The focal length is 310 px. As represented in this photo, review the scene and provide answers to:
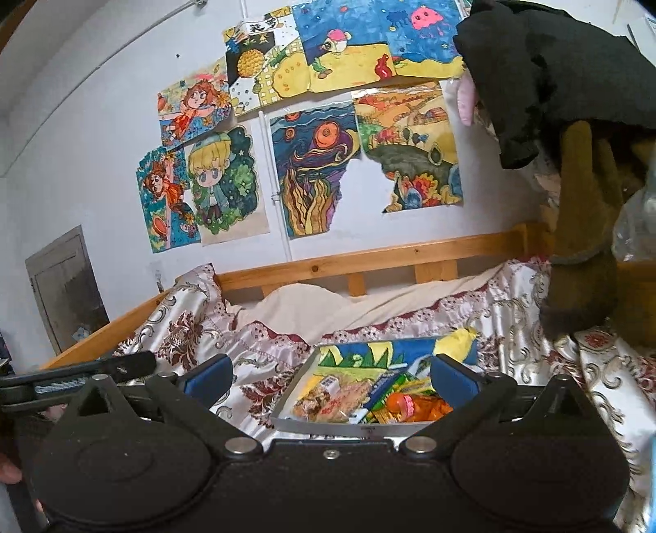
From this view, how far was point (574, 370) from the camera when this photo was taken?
13.79 inches

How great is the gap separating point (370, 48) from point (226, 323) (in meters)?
0.876

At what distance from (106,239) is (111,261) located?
9.8 centimetres

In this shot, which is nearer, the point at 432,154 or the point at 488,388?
the point at 488,388

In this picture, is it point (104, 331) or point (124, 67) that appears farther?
point (124, 67)

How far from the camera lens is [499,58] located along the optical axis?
0.367m

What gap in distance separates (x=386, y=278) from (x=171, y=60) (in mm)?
1092

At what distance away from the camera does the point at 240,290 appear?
92.7 cm

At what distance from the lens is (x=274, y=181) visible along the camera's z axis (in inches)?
34.20

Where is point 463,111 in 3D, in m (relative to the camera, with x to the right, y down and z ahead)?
(0.278, -0.362, 0.531)

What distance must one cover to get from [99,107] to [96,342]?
1.066 meters

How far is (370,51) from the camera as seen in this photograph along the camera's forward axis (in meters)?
0.691

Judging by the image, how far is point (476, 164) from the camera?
2.455ft

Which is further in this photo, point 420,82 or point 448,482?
point 420,82

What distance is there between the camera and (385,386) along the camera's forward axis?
0.517m

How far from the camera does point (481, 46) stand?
0.388m

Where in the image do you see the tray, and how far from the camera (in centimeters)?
(328, 429), 45.8 centimeters

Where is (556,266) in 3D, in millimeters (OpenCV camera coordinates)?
(356, -26, 392)
